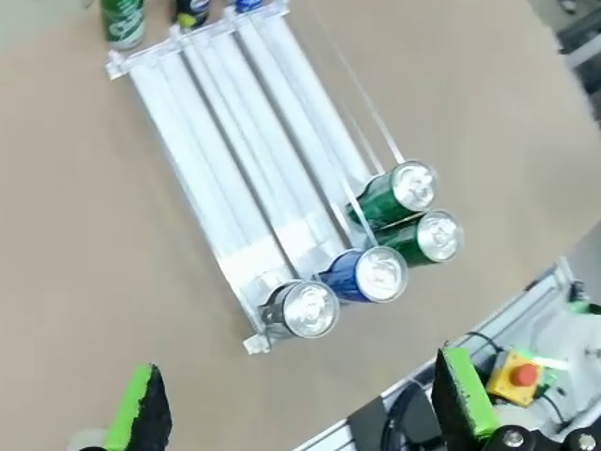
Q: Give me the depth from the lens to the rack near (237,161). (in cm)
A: 57.2
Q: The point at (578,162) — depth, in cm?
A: 74.5
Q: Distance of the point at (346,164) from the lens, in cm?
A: 60.9
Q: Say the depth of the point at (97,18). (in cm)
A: 55.2
